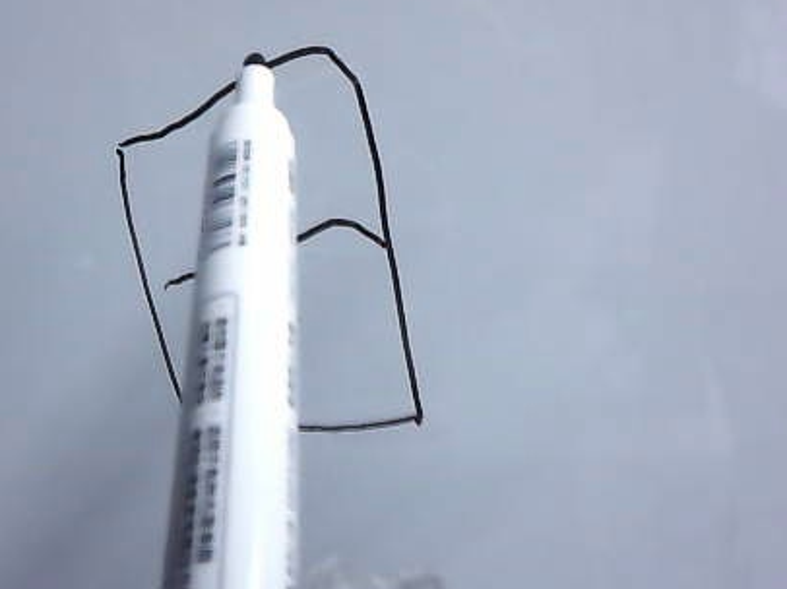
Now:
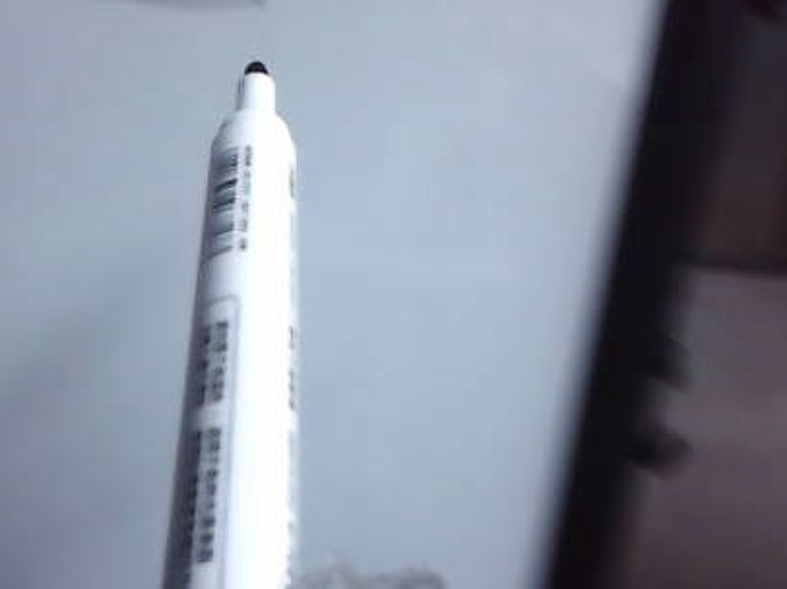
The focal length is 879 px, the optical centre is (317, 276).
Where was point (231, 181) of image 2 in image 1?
moved
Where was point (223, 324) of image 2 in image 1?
moved
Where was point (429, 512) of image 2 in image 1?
out of view
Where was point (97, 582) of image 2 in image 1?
out of view
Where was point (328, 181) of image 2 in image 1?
out of view
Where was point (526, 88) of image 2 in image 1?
out of view
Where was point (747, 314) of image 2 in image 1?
out of view
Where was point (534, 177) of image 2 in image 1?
out of view
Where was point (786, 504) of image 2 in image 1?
out of view
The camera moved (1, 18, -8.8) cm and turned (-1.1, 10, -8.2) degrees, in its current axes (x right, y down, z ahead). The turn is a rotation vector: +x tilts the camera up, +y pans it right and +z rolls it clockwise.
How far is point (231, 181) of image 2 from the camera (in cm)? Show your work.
Match in image 1: it moved, so can't triangulate
Depth by eye: about 13.3 cm
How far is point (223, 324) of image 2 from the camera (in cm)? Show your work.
Match in image 1: it moved, so can't triangulate
Depth by eye: about 11.4 cm
